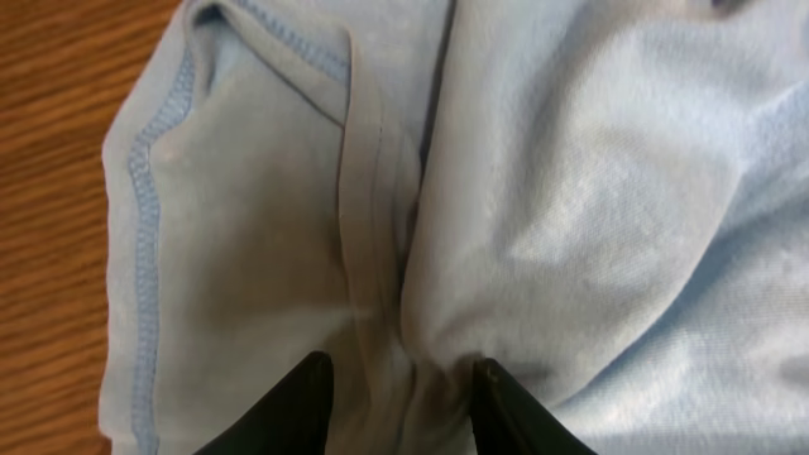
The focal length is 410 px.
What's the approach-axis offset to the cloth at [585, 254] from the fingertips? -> Estimated 2.1 centimetres.
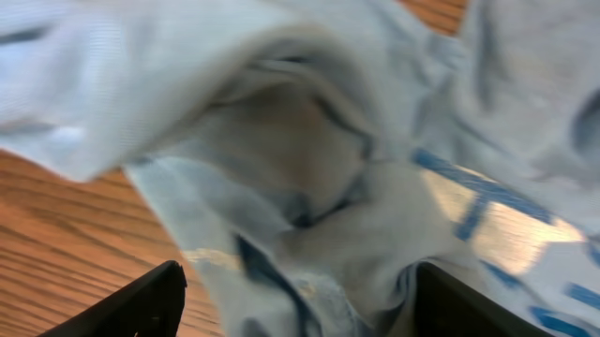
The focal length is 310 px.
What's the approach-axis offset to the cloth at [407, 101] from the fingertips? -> Estimated 6.6 centimetres.
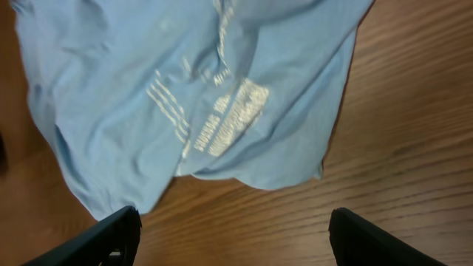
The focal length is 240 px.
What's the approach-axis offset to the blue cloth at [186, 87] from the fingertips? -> Estimated 20.0 centimetres.
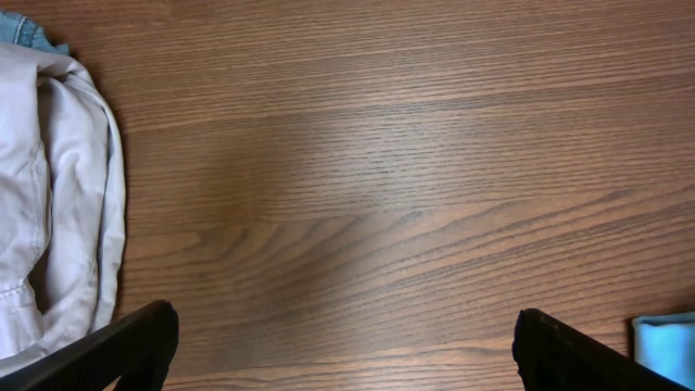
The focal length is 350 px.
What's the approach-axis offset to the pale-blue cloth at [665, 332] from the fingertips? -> Estimated 15.3 centimetres.
